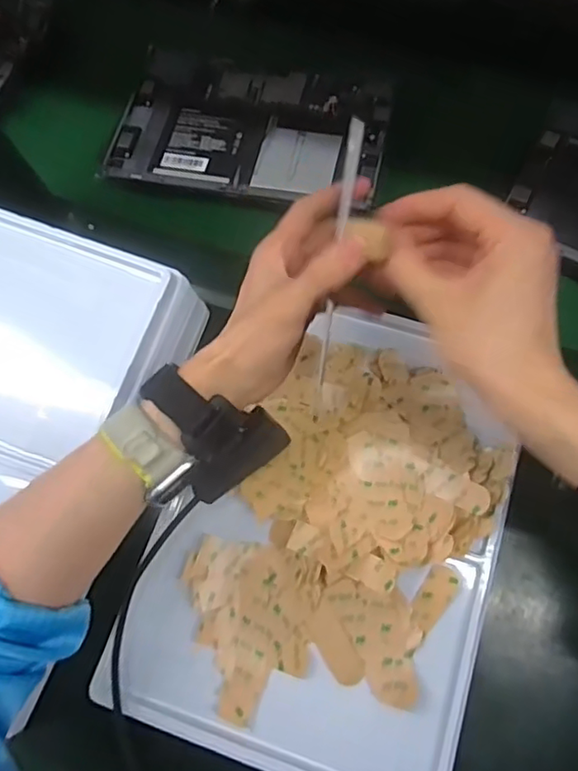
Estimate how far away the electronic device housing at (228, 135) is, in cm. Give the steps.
Edges: (123, 113), (385, 146)
True size ≈ 25.3 cm
Size in pixels = √((385 − 123)² + (146 − 113)²) = 264 px
Focal length ≈ 590 px
Distance from the camera = focal length × true size ÷ size in pixels = 590 × 25.3 ÷ 264 = 56.5 cm
